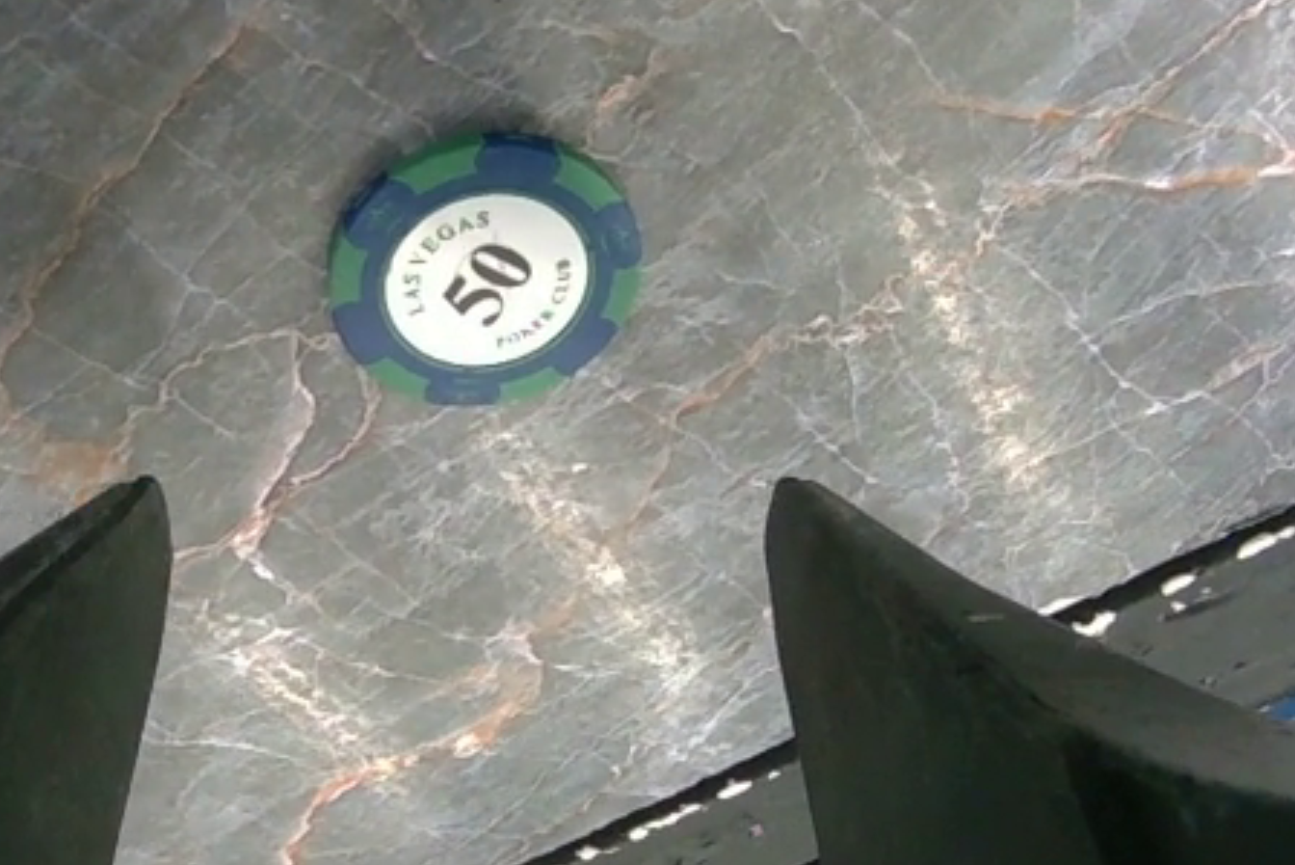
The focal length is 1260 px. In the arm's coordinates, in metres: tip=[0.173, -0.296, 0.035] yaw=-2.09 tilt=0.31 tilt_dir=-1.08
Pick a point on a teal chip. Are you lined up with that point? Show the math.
Teal chip: pixel (484, 270)
Going straight down, the gripper lands at: (437, 391)
Error right in the picture ≈ 0.007 m
Error up in the picture ≈ 0.019 m
Picture right, in the arm's axes = (cos(yaw), sin(yaw)) = (cos(-2.09), sin(-2.09)) = (-0.496, -0.868)
Picture up, in the arm's axes = (-sin(yaw), cos(yaw)) = (0.868, -0.496)
Move = error right × picture right + error up × picture up = 0.007 × (-0.496, -0.868) + 0.019 × (0.868, -0.496) = (0.013, -0.015) m
Target = tip + move = (0.173, -0.296) + (0.013, -0.015) = (0.186, -0.311) m
Length of the move = √(0.013² + (-0.015)²) = 0.01985 m
Lined up (within 0.02 m)? 0.01985 < 0.02, so yes
